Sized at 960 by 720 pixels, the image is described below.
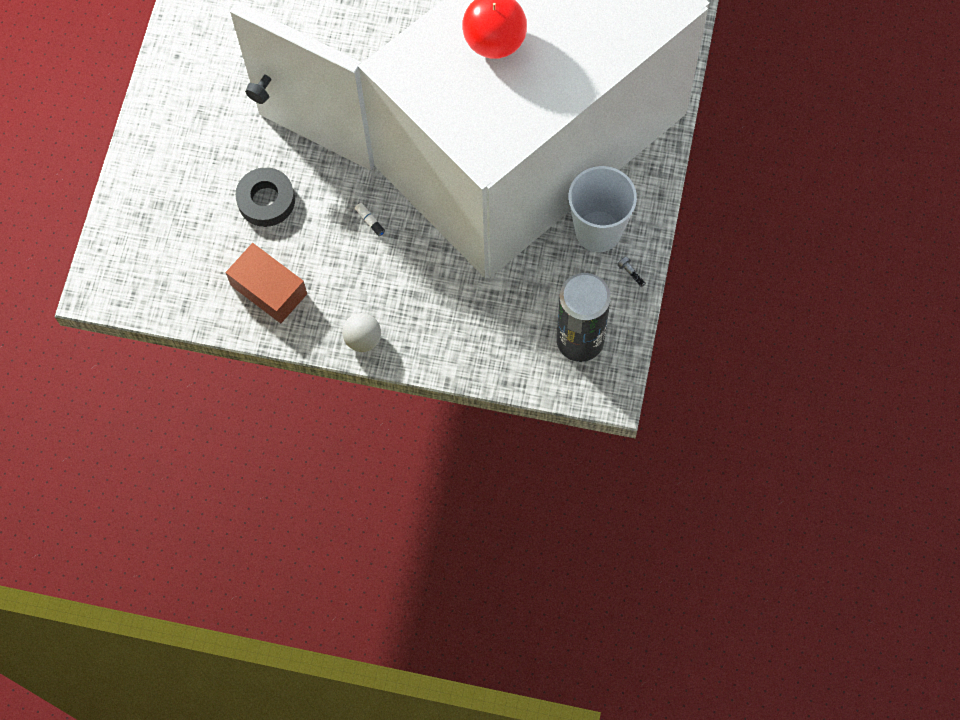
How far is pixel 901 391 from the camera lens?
2.553 metres

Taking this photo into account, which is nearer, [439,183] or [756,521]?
[439,183]

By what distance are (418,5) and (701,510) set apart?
0.896 metres

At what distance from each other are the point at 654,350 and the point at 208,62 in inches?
35.22

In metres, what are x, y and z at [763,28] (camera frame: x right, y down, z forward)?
(0.467, -0.546, 2.774)

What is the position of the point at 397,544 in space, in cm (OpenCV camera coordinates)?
(-12.2, 27.2, 248.3)

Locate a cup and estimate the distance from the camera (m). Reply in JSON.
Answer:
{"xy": [601, 206], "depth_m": 1.912}

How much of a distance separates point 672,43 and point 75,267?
71.5cm

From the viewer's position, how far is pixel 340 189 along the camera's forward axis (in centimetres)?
194.1

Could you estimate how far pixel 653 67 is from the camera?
1769 mm

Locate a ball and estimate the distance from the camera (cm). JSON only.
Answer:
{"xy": [361, 332], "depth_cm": 183.5}

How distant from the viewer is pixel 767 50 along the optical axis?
276.0 centimetres

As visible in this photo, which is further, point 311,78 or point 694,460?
point 694,460

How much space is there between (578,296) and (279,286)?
34.3 centimetres

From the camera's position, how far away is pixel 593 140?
5.921 ft

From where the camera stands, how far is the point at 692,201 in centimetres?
266.8

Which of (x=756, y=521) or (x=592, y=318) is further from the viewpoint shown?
(x=756, y=521)

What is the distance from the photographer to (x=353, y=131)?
6.139 feet

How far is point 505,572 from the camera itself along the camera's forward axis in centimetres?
246.6
